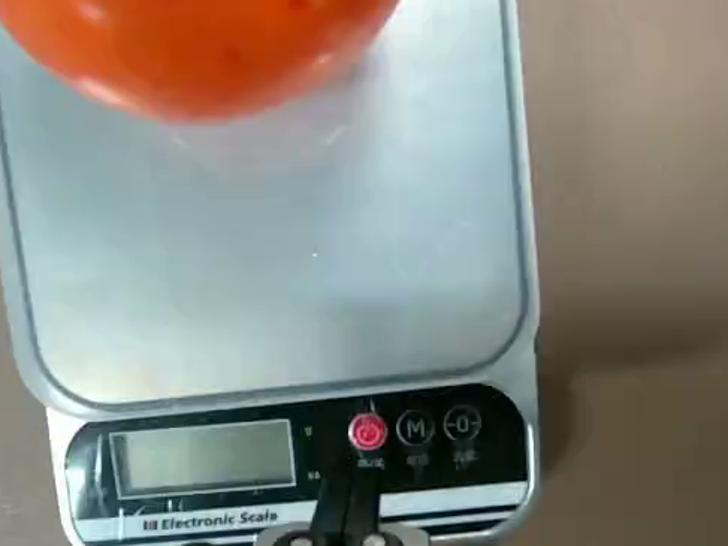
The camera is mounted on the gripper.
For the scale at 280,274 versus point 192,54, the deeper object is the scale at 280,274.
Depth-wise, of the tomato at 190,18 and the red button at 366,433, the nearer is the tomato.
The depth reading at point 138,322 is 16 cm.
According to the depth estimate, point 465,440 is 18 cm from the camera.
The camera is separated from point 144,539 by 18 cm.
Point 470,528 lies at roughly 18 cm from the camera.
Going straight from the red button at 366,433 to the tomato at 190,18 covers 12 cm.
